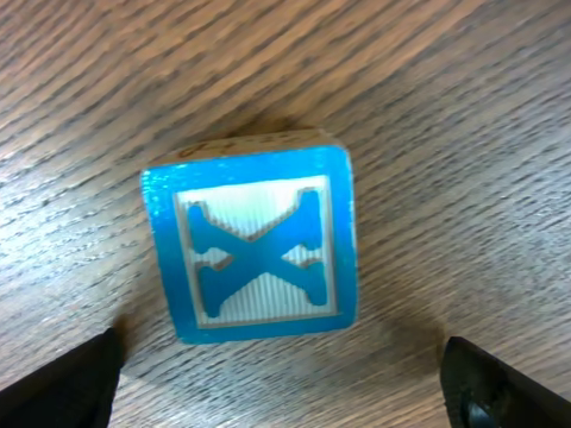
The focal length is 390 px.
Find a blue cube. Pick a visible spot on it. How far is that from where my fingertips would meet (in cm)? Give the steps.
Where the fingertips would meet: at (279, 354), depth: about 9.5 cm
Blue cube: at (250, 243), depth: about 5.6 cm
Ahead = object depth - fingertip depth = 5.6 - 9.5 = -3.9 cm
Right of the fingertips: about -0.4 cm
Down from the fingertips: about -3.0 cm
Straight-line distance = sqrt(ahead^2 + right^2 + down^2) = sqrt((-3.9)^2 + (-0.4)^2 + (-3.0)^2) = 4.9 cm
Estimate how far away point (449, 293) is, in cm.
9.3
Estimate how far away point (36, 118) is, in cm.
8.1
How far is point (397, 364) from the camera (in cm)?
9.8
